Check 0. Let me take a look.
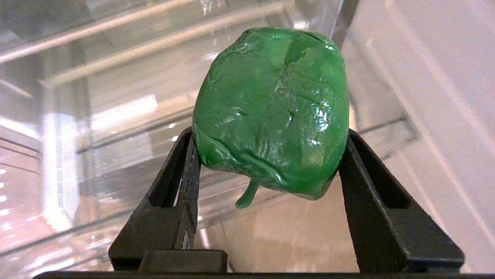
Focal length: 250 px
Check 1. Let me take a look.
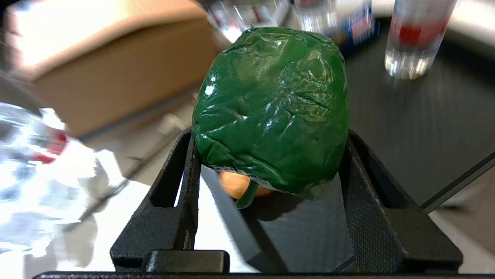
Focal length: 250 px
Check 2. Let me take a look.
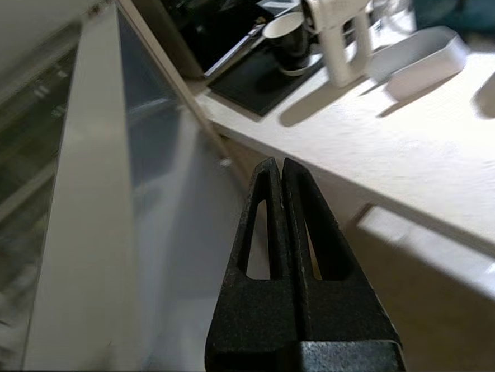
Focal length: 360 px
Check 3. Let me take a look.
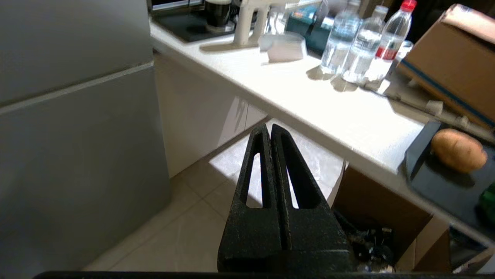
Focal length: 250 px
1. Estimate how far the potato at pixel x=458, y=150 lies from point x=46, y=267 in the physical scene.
48.0 inches
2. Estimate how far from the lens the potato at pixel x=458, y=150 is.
18.7 inches
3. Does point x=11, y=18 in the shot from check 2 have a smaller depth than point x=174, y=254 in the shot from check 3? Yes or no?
yes
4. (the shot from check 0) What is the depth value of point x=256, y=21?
15.4 inches
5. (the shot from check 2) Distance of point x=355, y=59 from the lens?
27.2 inches
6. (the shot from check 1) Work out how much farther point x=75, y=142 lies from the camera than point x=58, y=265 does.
3.4 inches
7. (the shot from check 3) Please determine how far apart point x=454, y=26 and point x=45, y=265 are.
55.1 inches
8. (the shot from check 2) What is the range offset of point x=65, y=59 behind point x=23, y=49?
3.3 inches
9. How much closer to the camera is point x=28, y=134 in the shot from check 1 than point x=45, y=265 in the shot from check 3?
16.4 inches
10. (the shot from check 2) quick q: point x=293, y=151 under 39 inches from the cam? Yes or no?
yes
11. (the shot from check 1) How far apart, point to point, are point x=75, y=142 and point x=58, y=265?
9.0 inches
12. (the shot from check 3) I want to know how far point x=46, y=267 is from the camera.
32.9 inches
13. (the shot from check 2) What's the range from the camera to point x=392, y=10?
26.8 inches
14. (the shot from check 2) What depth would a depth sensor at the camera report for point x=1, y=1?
19.1 inches
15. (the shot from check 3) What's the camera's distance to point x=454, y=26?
23.3 inches
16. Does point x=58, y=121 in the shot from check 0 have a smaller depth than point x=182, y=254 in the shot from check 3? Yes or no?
yes
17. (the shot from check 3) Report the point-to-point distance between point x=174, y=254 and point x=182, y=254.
1.3 inches
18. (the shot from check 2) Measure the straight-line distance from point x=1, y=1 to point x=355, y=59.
22.8 inches
